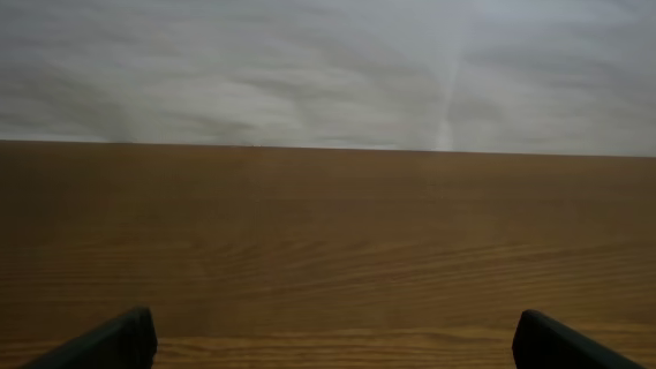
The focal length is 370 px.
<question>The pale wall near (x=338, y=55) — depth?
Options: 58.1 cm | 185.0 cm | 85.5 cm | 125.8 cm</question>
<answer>58.1 cm</answer>
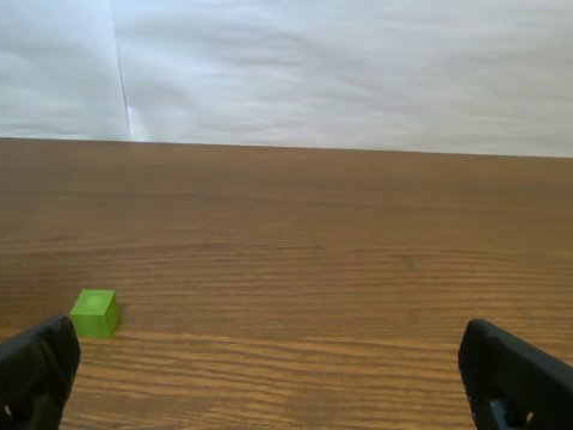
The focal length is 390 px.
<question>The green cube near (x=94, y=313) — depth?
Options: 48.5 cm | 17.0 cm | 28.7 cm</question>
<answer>28.7 cm</answer>
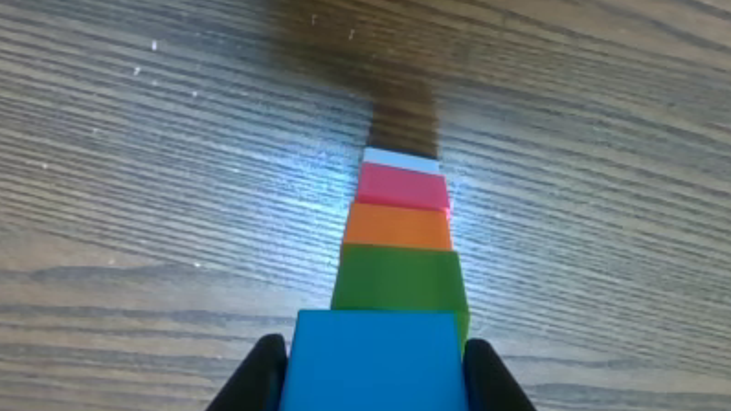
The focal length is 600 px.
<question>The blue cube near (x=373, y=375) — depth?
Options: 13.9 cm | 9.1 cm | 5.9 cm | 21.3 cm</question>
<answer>9.1 cm</answer>
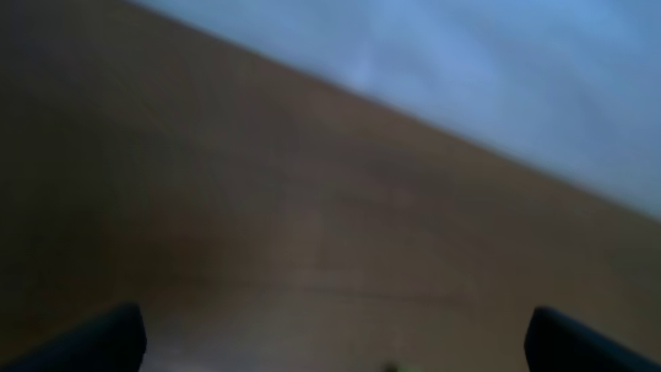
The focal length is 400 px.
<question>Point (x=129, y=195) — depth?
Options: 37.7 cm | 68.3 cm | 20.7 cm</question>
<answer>37.7 cm</answer>
